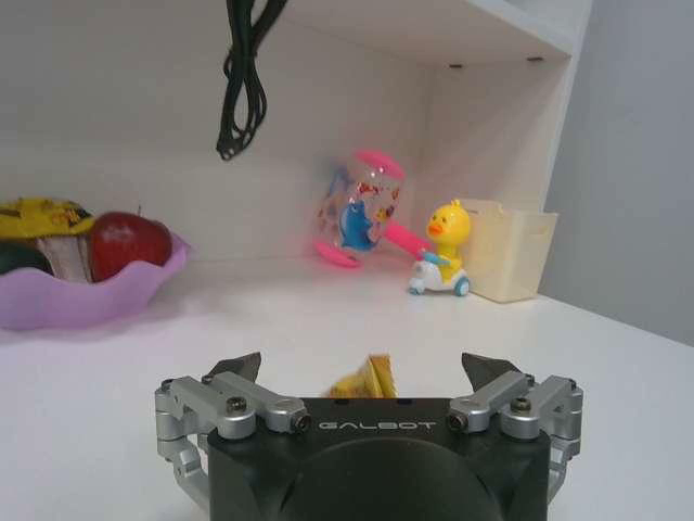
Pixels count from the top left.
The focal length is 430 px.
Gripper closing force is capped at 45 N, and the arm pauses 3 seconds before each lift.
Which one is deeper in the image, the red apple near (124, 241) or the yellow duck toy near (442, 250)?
the yellow duck toy
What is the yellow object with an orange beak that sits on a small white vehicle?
A toy duck
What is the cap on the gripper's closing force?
45 N
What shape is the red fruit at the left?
It is rounded, roughly like a ball.
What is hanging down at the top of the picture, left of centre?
A bundled black cable
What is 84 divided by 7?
12
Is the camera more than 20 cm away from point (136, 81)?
yes
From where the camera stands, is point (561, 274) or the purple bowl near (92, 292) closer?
the purple bowl near (92, 292)
